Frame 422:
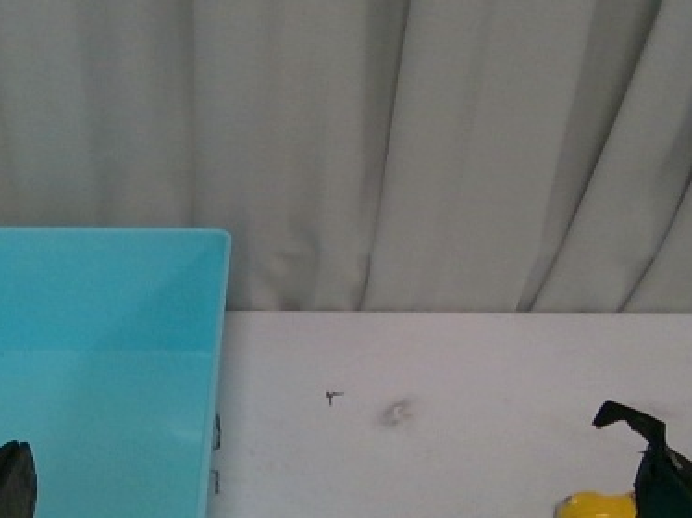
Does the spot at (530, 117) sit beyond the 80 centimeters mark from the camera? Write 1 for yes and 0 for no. 0
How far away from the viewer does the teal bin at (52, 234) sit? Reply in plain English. Roughly 49 centimeters.
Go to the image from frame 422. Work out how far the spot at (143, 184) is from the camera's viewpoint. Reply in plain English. Close to 52 centimeters.
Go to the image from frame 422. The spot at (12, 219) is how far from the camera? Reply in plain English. I'd estimate 52 centimeters.
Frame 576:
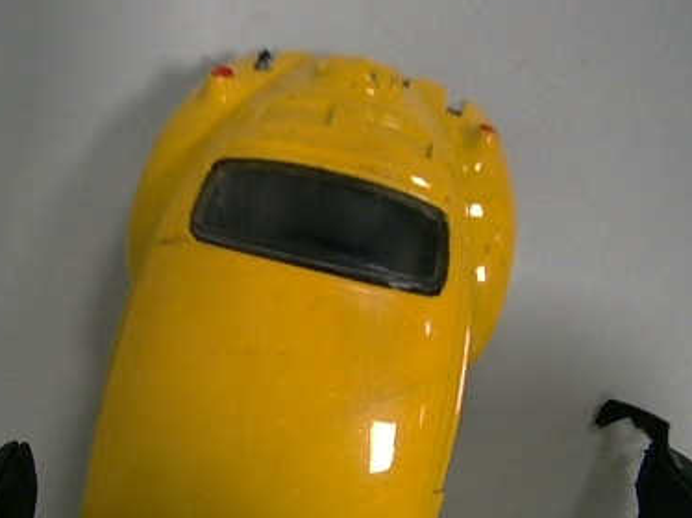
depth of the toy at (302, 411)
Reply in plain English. Estimated at 7 centimeters.
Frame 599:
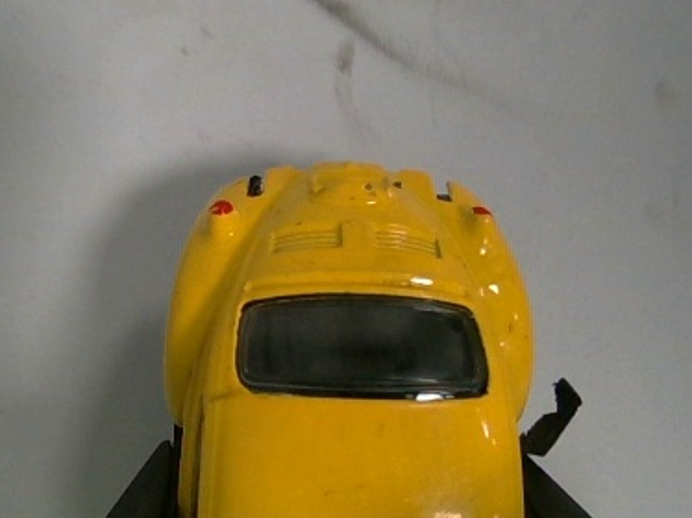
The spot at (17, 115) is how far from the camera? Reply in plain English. It's about 12 centimeters away.
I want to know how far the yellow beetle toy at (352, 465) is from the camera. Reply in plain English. It's roughly 8 centimeters from the lens.
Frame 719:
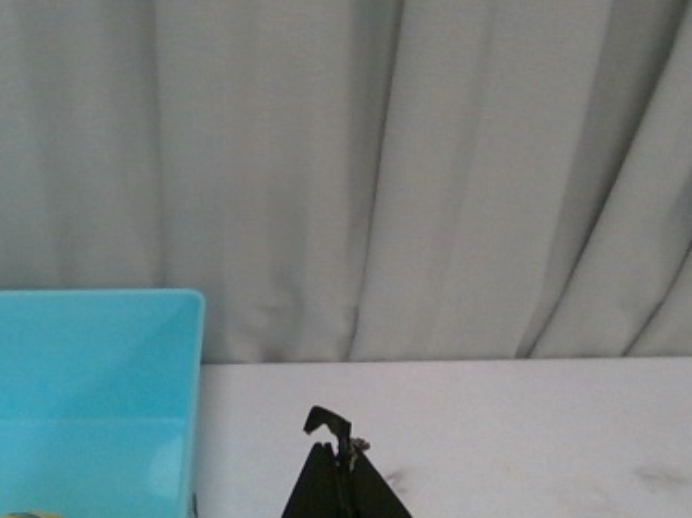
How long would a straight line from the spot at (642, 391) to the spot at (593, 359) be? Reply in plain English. Close to 4 centimeters.
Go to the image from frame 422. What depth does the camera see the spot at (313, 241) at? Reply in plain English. About 57 centimeters from the camera.
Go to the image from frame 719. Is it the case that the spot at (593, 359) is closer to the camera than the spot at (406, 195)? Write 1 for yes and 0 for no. 0
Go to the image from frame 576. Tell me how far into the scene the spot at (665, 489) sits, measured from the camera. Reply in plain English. It's roughly 9 centimeters from the lens.
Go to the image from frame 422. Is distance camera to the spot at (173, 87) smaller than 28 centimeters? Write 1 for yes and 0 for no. 0
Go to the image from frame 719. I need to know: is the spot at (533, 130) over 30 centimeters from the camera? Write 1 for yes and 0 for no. 1
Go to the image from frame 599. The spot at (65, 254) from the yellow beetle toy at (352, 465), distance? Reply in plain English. approx 7 centimeters
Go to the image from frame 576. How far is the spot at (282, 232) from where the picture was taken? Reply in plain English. The camera is 8 centimeters from the spot at (282, 232).
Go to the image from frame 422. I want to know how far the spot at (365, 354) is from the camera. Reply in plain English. Its depth is about 57 centimeters.
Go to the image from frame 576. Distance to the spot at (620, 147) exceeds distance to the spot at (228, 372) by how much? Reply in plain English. Estimated 4 centimeters.
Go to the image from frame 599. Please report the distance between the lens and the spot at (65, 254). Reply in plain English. Roughly 12 centimeters from the viewpoint.
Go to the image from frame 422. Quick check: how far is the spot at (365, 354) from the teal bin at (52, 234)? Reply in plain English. Roughly 25 centimeters.
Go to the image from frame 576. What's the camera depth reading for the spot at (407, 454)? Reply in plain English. I'd say 7 centimeters.
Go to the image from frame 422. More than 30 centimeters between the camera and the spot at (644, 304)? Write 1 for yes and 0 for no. 1
